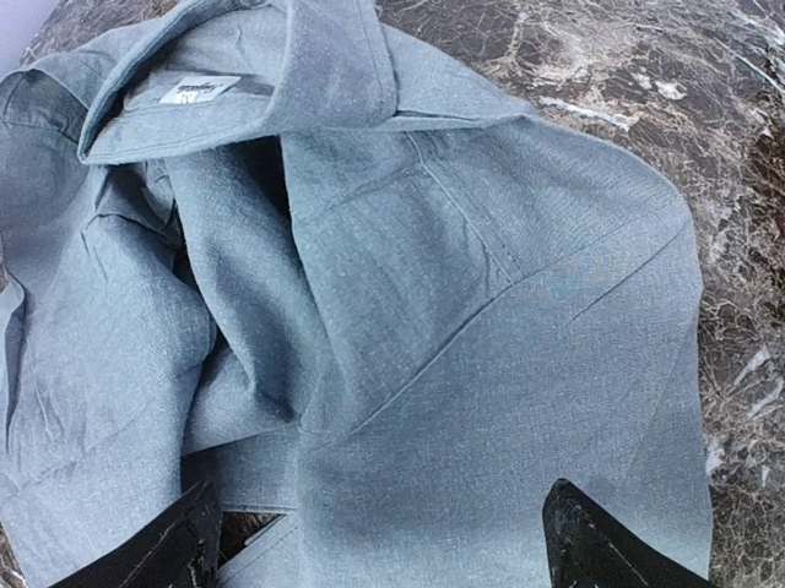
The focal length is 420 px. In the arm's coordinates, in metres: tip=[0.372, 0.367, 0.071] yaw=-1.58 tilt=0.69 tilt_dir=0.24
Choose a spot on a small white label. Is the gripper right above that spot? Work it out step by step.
Small white label: at (198, 88)
Going straight down, the gripper lands at: (414, 466)
Offset right in the picture ≈ -0.082 m
Offset up in the picture ≈ 0.152 m
Picture right, in the arm's axes = (cos(yaw), sin(yaw)) = (cos(-1.58), sin(-1.58)) = (-0.009, -1.000)
Picture up, in the arm's axes = (-sin(yaw), cos(yaw)) = (1.000, -0.009)
Move = offset right × picture right + offset up × picture up = -0.082 × (-0.009, -1.000) + 0.152 × (1.000, -0.009) = (0.153, 0.081) m
Goal = tip + move = (0.372, 0.367) + (0.153, 0.081) = (0.525, 0.448) m
Distance to move = √(0.153² + 0.081²) = 0.173 m
Lined up (within 0.02 m)? 0.173 ≥ 0.02, so no
